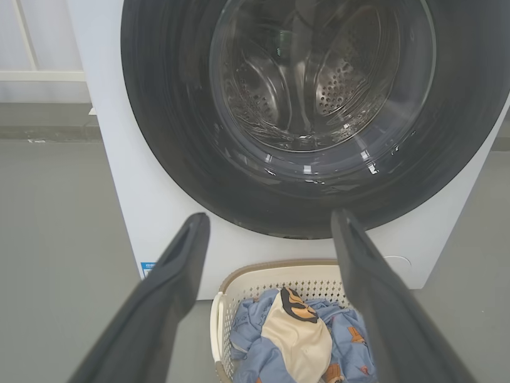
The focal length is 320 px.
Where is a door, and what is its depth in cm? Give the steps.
Position in the image: (161, 102)
Opposite edges: (127, 92), (508, 92)
Size in the image = 508 - 127 = 381 px
True size ≈ 46.8 cm
Depth = focal length · true size / size in the image = 320 · 46.8 / 381 = 39.3 cm
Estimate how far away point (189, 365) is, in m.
0.532
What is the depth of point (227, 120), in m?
0.437
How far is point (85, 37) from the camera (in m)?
0.355
